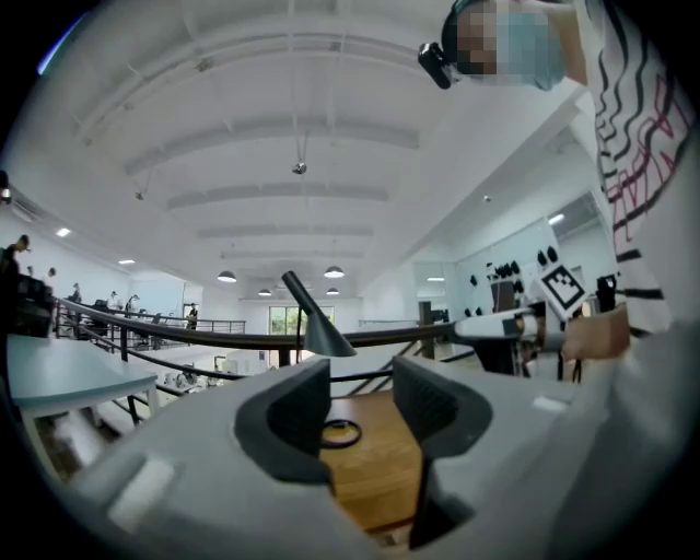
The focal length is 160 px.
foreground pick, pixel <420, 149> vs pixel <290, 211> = Pixel <420, 149>.
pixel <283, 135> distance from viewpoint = 207 centimetres.
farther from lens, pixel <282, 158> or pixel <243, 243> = Pixel <243, 243>.
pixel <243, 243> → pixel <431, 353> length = 631 centimetres.
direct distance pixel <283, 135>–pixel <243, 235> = 353 centimetres.
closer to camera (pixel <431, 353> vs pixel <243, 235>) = Pixel <431, 353>.
